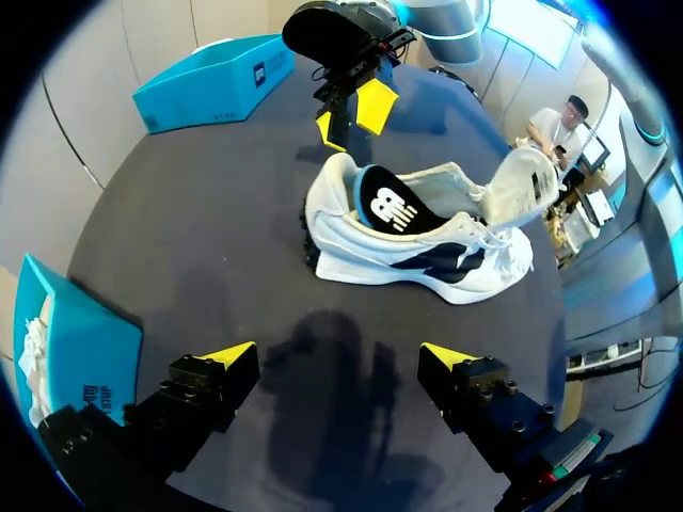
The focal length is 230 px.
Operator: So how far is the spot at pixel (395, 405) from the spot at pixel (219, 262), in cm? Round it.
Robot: Roughly 25 centimetres in a straight line.
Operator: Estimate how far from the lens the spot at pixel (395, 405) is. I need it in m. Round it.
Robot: Roughly 0.19 metres from the viewpoint.
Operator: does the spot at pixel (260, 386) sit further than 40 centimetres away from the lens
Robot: No
